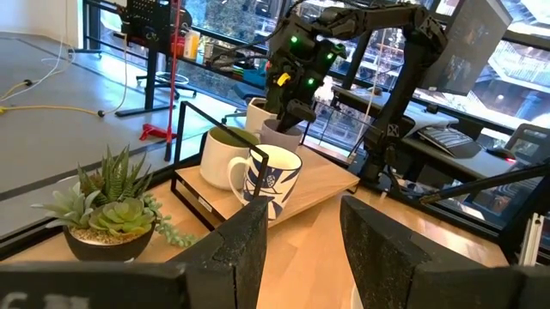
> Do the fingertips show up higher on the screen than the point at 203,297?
Yes
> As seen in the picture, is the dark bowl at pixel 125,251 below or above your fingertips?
Below
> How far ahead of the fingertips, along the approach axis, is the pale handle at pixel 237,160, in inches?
11.4 in
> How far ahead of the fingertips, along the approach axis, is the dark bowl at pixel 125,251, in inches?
6.9 in
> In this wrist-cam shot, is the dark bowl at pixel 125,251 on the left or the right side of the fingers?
Left
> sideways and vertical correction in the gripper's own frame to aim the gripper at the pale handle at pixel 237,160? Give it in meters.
Left by 0.070 m; down by 0.089 m
